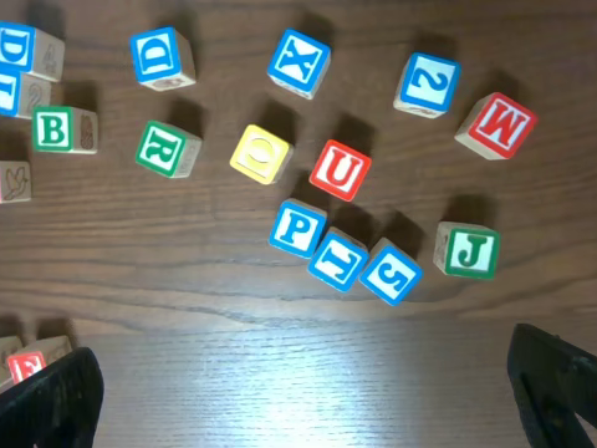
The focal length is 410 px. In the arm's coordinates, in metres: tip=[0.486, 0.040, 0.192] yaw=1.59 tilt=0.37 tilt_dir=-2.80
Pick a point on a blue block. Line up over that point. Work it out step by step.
Blue block: pixel (337, 263)
Going straight down, the gripper lands at: (324, 256)
Gap right in the image ≈ 0.009 m
Gap up in the image ≈ -0.004 m
Image right, in the arm's axes = (cos(yaw), sin(yaw)) = (cos(1.59), sin(1.59)) = (-0.019, 1.000)
Image up, in the arm's axes = (-sin(yaw), cos(yaw)) = (-1.000, -0.019)
Move = gap right × image right + gap up × image up = 0.009 × (-0.019, 1.000) + (-0.004) × (-1.000, -0.019) = (0.004, 0.009) m
Goal = tip + move = (0.486, 0.040) + (0.004, 0.009) = (0.490, 0.049) m
Distance to move = √(0.004² + 0.009²) = 0.010 m
Lined up already (within 0.02 m)? 0.010 < 0.02, so yes
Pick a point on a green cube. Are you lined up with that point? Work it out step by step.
Green cube: pixel (168, 148)
Going straight down, the gripper lands at: (324, 256)
Gap right in the image ≈ -0.103 m
Gap up in the image ≈ 0.069 m
Image right, in the arm's axes = (cos(yaw), sin(yaw)) = (cos(1.59), sin(1.59)) = (-0.019, 1.000)
Image up, in the arm's axes = (-sin(yaw), cos(yaw)) = (-1.000, -0.019)
Move = gap right × image right + gap up × image up = -0.103 × (-0.019, 1.000) + 0.069 × (-1.000, -0.019) = (-0.067, -0.104) m
Goal = tip + move = (0.486, 0.040) + (-0.067, -0.104) = (0.419, -0.064) m
Distance to move = √((-0.067)² + (-0.104)²) = 0.124 m
Lined up (within 0.02 m)? 0.124 ≥ 0.02, so no
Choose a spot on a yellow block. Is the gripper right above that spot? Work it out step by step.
Yellow block: pixel (263, 153)
Going straight down, the gripper lands at: (324, 256)
Gap right in the image ≈ -0.040 m
Gap up in the image ≈ 0.066 m
Image right, in the arm's axes = (cos(yaw), sin(yaw)) = (cos(1.59), sin(1.59)) = (-0.019, 1.000)
Image up, in the arm's axes = (-sin(yaw), cos(yaw)) = (-1.000, -0.019)
Move = gap right × image right + gap up × image up = -0.040 × (-0.019, 1.000) + 0.066 × (-1.000, -0.019) = (-0.065, -0.041) m
Goal = tip + move = (0.486, 0.040) + (-0.065, -0.041) = (0.421, -0.001) m
Distance to move = √((-0.065)² + (-0.041)²) = 0.077 m
Lined up (within 0.02 m)? 0.077 ≥ 0.02, so no
